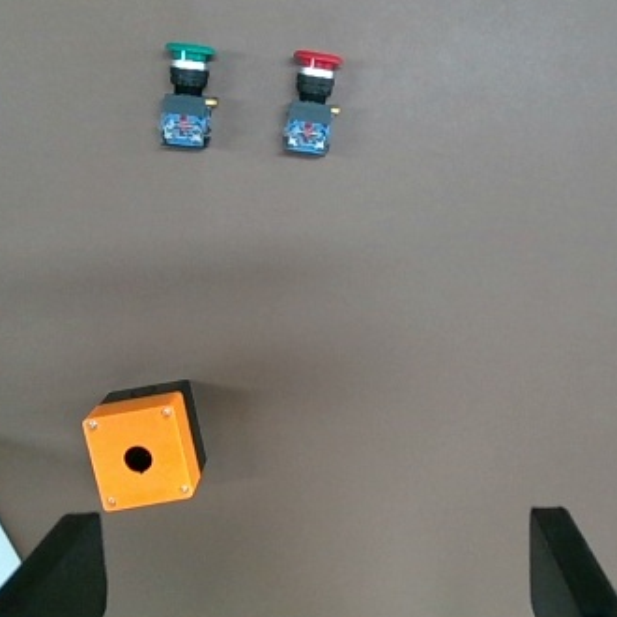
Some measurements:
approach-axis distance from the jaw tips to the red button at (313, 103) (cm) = 41.6
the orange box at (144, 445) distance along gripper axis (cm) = 39.0
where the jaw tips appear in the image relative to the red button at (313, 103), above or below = below
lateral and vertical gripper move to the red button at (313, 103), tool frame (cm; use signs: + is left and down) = [2.5, -13.3]
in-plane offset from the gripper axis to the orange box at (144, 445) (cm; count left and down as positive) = [15.8, 13.2]
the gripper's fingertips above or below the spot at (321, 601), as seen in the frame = above
